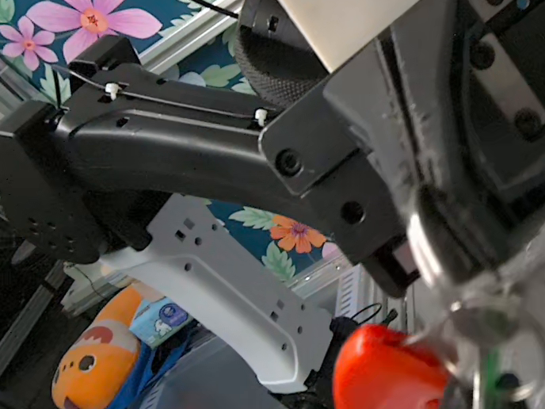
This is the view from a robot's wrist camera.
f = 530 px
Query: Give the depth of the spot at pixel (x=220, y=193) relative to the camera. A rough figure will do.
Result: approximately 0.34 metres
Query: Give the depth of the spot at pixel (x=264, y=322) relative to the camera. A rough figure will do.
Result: approximately 0.51 metres
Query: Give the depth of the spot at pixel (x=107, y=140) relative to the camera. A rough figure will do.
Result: approximately 0.35 metres
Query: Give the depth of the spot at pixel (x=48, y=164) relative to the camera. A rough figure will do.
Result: approximately 0.38 metres
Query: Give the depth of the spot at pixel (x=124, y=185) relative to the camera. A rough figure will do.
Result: approximately 0.38 metres
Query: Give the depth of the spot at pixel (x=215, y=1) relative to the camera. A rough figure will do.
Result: approximately 0.71 metres
